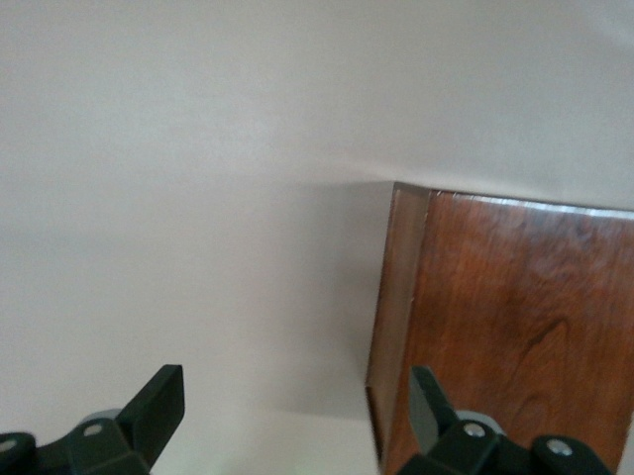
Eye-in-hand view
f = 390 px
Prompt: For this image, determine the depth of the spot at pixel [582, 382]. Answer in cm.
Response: Approx. 40.7 centimeters

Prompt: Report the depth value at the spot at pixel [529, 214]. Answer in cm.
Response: Approx. 37.5 centimeters

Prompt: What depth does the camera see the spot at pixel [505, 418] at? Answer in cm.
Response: Approx. 41.6 centimeters

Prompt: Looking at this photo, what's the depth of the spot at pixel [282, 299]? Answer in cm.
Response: Approx. 62.0 centimeters

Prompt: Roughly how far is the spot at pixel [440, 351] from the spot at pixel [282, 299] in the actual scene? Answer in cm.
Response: Approx. 28.7 centimeters

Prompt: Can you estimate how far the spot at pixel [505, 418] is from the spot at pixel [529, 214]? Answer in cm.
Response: Approx. 22.4 centimeters

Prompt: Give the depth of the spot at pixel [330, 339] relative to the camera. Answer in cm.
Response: Approx. 63.2 centimeters

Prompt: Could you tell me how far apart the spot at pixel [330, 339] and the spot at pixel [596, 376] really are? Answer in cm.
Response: Approx. 35.9 centimeters

